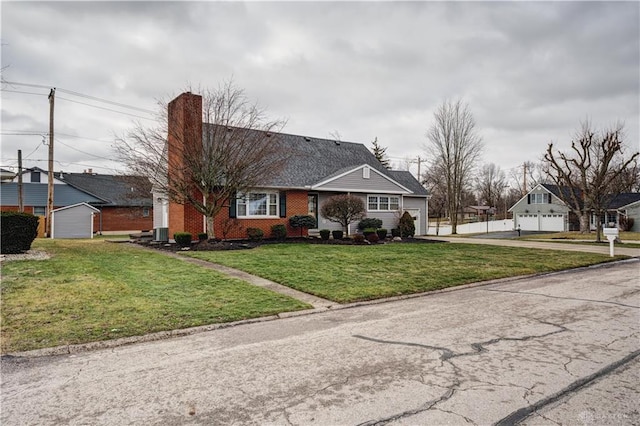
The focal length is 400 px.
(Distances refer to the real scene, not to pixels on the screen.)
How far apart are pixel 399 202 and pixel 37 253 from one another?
1968 cm

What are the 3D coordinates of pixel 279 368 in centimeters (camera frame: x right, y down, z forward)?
(-42, 161, 415)

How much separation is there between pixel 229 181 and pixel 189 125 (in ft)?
9.09

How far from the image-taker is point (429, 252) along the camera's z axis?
51.5 feet

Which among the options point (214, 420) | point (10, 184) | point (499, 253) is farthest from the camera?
point (10, 184)

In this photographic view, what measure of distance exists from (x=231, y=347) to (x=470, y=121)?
121ft

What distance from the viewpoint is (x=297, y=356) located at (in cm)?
453

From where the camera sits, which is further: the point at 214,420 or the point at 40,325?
the point at 40,325

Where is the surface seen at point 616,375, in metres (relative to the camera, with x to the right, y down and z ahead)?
(2.92, 1.60, 3.95)

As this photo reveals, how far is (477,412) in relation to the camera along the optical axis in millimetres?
3176

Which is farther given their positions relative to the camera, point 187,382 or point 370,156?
point 370,156

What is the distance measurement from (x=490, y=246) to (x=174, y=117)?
51.0 feet

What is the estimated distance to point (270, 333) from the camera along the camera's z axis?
5547 mm

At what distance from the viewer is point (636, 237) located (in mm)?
30719

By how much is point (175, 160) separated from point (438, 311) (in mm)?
13231

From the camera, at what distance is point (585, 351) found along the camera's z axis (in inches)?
184

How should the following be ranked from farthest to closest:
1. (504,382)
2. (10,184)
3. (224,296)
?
(10,184) > (224,296) > (504,382)

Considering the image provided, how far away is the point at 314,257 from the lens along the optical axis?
532 inches

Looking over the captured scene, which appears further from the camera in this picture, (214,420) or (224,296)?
(224,296)

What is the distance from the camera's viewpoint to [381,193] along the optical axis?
25234mm

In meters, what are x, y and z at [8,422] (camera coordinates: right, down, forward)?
(-2.40, 1.61, 3.08)

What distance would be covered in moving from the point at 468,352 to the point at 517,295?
4331mm

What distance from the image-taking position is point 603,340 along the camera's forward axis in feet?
16.7
